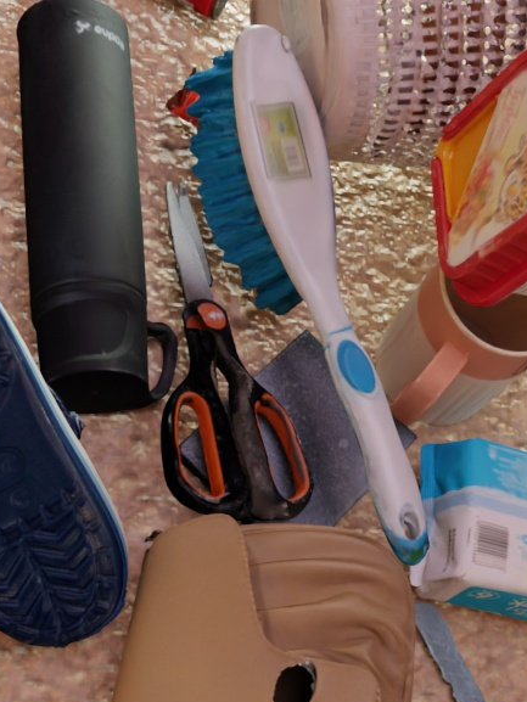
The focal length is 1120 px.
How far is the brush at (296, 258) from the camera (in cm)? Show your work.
Opposite edges: (252, 23), (405, 565)
True span across the line of sight ≈ 31.7 cm
Apparent span = √((405 − 252)² + (565 − 23)²) = 563 px
Distance from the camera = focal length × true span ÷ apparent span = 1120 × 31.7 ÷ 563 = 63.1 cm
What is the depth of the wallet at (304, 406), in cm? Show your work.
Opposite edges: (184, 461), (326, 362)
True span across the line of sight ≈ 10.1 cm
Apparent span = √((326 − 184)² + (461 − 362)²) = 173 px
Distance from the camera = focal length × true span ÷ apparent span = 1120 × 10.1 ÷ 173 = 65.4 cm
